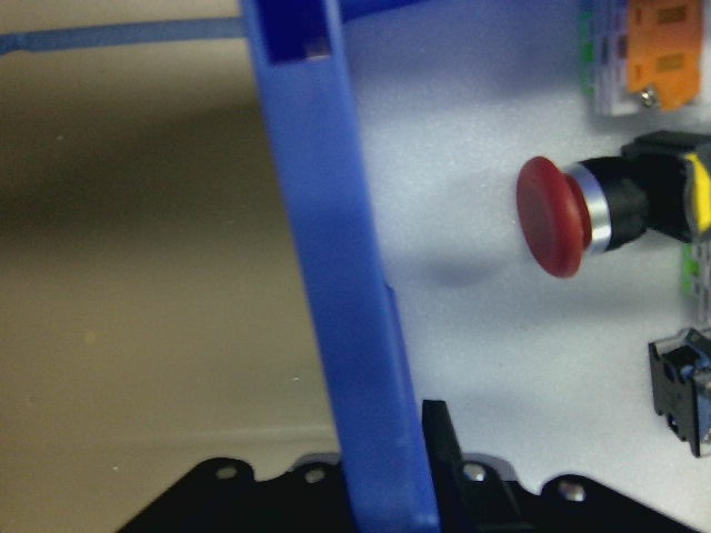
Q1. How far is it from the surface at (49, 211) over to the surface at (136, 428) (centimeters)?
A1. 14.1cm

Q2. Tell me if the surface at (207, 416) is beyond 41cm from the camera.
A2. no

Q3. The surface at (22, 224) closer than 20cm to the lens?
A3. no

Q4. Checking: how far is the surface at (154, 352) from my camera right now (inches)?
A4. 12.2in

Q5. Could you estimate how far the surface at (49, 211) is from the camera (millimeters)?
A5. 284mm

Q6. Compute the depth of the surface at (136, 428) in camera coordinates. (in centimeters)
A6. 32.2cm

